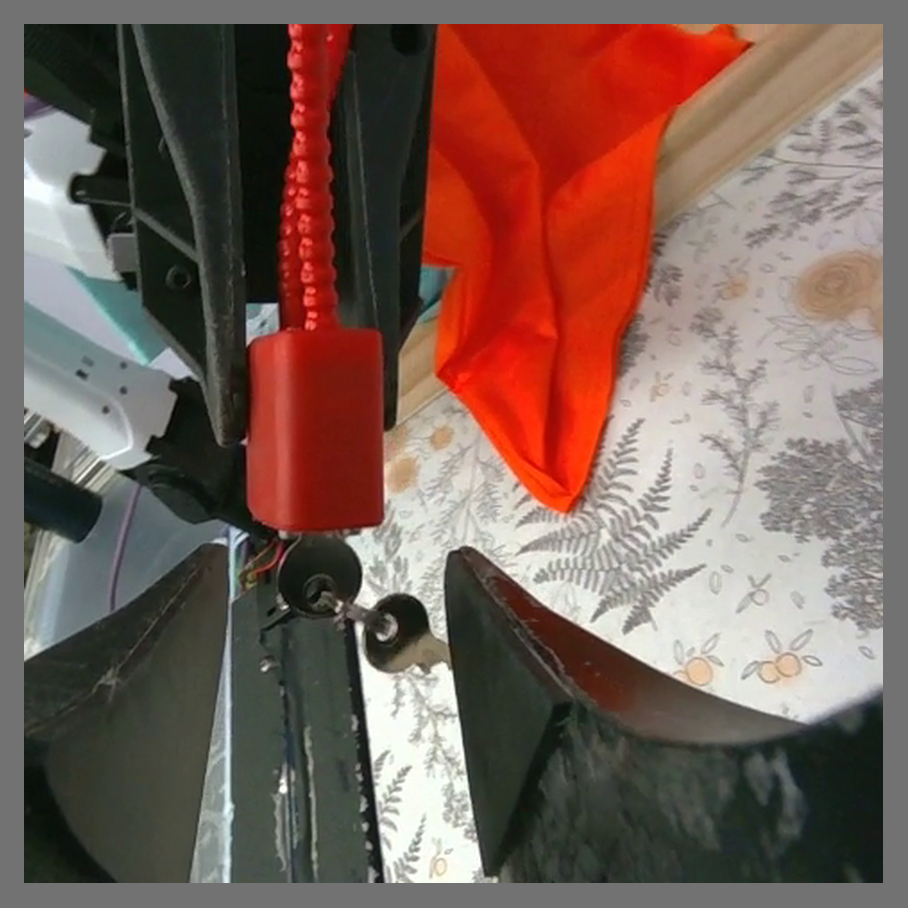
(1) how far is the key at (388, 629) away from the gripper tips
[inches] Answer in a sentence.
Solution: The key at (388, 629) is located 1.0 inches from the end effector's fingertips.
